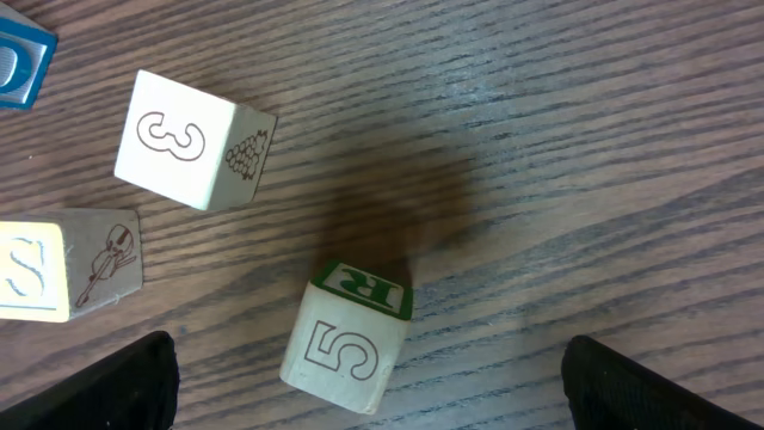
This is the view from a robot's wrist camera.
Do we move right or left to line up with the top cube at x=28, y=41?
Left
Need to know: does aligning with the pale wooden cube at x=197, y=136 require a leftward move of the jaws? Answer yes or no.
Yes
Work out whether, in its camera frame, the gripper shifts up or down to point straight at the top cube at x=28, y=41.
Up
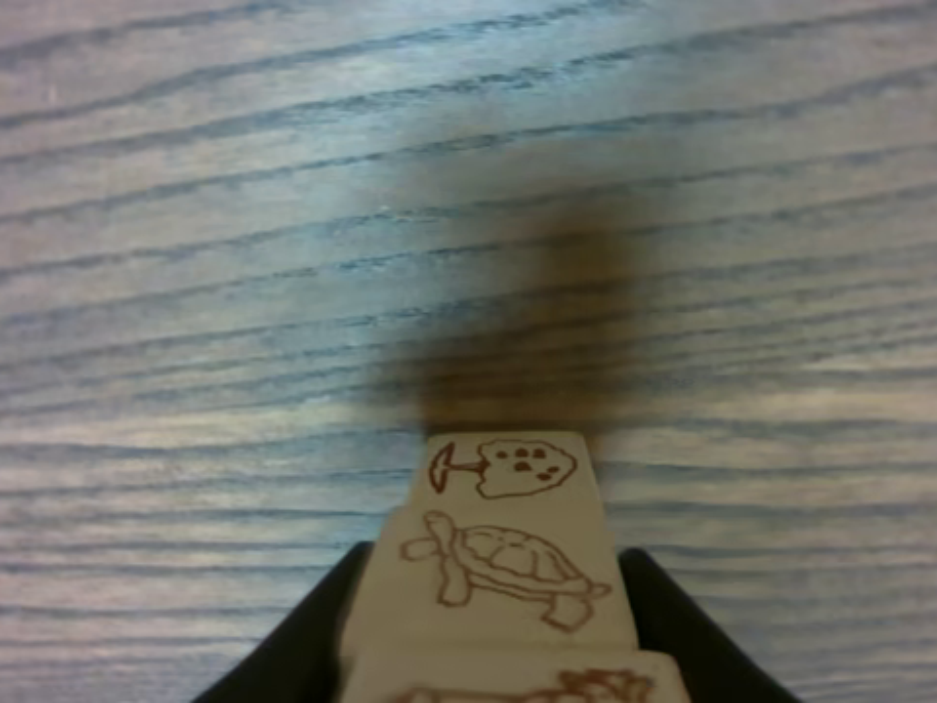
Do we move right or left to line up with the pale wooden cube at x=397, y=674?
Left
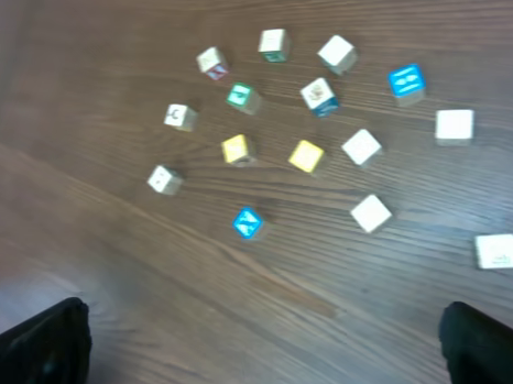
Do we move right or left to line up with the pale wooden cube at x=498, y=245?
Right
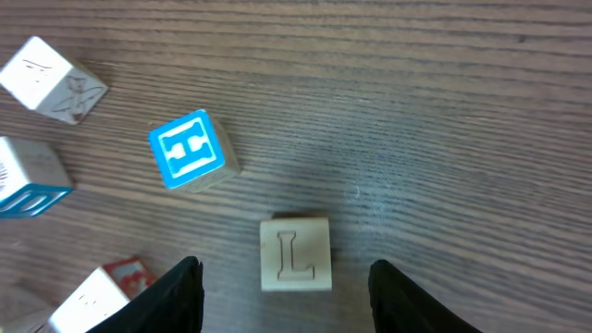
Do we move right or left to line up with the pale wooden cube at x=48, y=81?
Left
